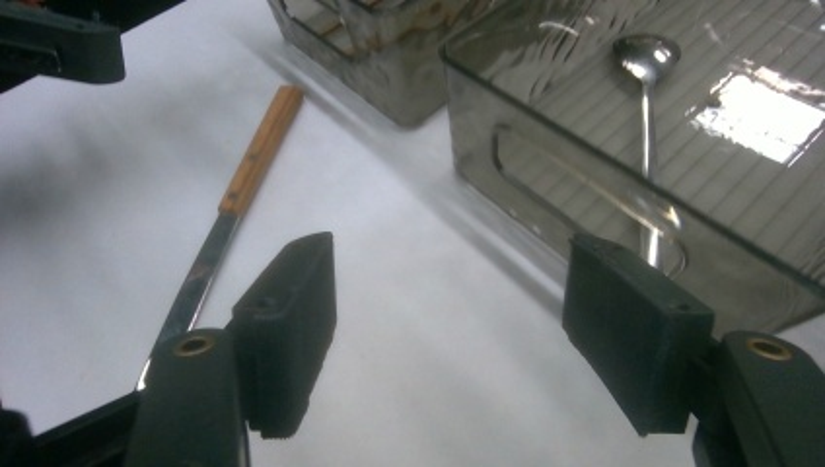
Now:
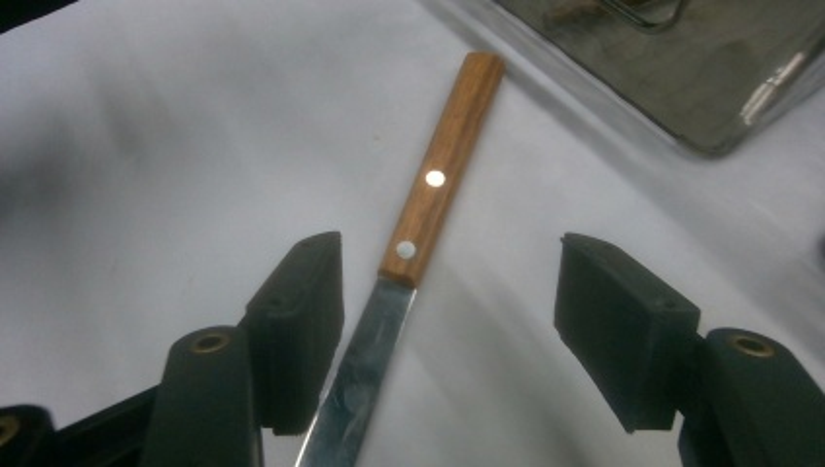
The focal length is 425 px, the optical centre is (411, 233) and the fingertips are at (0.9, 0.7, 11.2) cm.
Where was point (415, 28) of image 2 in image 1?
[258, 74]
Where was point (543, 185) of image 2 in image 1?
[320, 156]
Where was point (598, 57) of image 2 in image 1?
[351, 81]
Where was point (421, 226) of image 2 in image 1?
[242, 182]
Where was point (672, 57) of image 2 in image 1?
[372, 75]
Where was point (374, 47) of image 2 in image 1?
[231, 89]
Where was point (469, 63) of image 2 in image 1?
[279, 92]
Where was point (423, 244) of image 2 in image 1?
[242, 192]
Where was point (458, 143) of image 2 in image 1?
[267, 136]
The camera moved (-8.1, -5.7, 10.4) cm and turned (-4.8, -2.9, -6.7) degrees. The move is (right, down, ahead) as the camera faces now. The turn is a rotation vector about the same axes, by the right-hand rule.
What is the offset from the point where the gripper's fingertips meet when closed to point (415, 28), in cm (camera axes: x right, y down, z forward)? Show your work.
Match in image 1: (258, 74)
Lens distortion: small
Without the rotation = (258, 74) rotated by (4.8, 2.9, 6.7) degrees = (299, 19)
Parallax in x = 299 − 415 = -116 px
Pixels from centre = 299 − 411 = -112 px
Depth = (focal length × move right − pixels from centre × move ahead) ÷ parallax = (425 × (-8.1) − (-112) × 10.4) ÷ (-116) = (-3442.5 − (-1164.8)) ÷ (-116) = -2277.7 ÷ (-116) = 19.6 cm
Right of the camera = (x − centre x) × depth ÷ focal length = (415 − 411) × 19.6 ÷ 425 = 0.2 cm
Down from the camera = (y − centre y) × depth ÷ focal length = (28 − 233) × 19.6 ÷ 425 = -9.5 cm
Offset = (right, down, depth) − fingertips = (0.2, -9.5, 19.6) − (0.9, 0.7, 11.2) = (-0.7, -10.2, 8.4) cm
Between the fingers? no
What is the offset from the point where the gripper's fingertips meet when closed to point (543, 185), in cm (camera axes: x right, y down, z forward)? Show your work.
Match in image 1: (320, 156)
Lens distortion: small
Without the rotation = (320, 156) rotated by (4.8, 2.9, 6.7) degrees = (352, 110)
Parallax in x = 352 − 543 = -191 px
Pixels from centre = 352 − 411 = -59 px
Depth = (focal length × move right − pixels from centre × move ahead) ÷ parallax = (425 × (-8.1) − (-59) × 10.4) ÷ (-191) = (-3442.5 − (-613.6)) ÷ (-191) = -2828.9 ÷ (-191) = 14.8 cm
Right of the camera = (x − centre x) × depth ÷ focal length = (543 − 411) × 14.8 ÷ 425 = 4.6 cm
Down from the camera = (y − centre y) × depth ÷ focal length = (185 − 233) × 14.8 ÷ 425 = -1.7 cm
Offset = (right, down, depth) − fingertips = (4.6, -1.7, 14.8) − (0.9, 0.7, 11.2) = (3.7, -2.4, 3.6) cm
Between the fingers? no
